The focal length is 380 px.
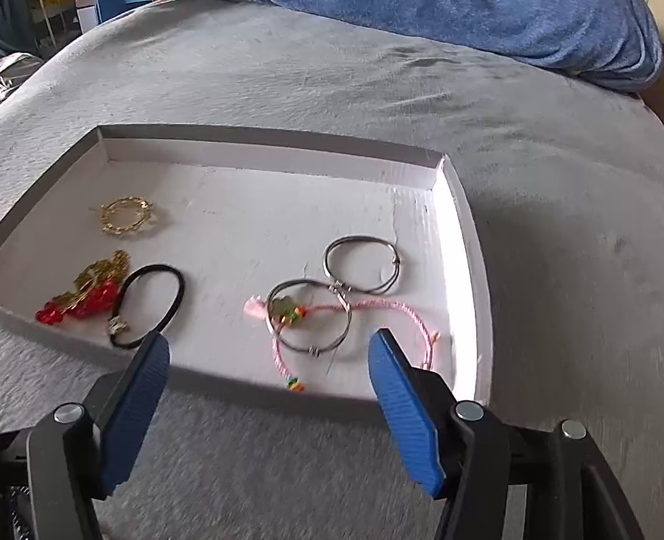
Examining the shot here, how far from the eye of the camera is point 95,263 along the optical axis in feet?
0.68

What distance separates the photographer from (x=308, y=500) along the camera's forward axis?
142 mm

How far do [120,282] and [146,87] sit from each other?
0.33 m

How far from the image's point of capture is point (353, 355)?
0.628ft

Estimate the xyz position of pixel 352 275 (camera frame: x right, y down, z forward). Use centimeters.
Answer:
(1.2, 0.3, 22.6)

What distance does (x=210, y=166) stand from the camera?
28.4cm

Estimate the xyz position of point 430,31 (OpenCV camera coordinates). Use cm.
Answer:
(24.8, -52.7, 72.0)

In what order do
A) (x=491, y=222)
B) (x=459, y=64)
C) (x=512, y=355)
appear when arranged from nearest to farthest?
(x=512, y=355), (x=491, y=222), (x=459, y=64)

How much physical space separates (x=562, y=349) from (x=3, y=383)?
33.2cm

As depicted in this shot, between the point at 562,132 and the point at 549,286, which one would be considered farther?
the point at 562,132

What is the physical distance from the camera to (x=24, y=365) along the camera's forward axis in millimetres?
156

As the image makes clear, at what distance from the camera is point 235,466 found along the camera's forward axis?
148mm

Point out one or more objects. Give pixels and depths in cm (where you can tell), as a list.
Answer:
- black hair tie (148, 302)
- pink cord bracelet (393, 306)
- shallow grey tray (239, 388): 14.4 cm
- gold ring bracelet (125, 214)

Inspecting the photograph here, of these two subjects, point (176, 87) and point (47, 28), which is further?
point (47, 28)

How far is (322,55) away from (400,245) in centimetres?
39.3

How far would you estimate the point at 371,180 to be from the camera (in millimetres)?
284

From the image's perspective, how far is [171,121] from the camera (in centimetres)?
34.3

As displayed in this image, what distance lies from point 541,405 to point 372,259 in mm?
137
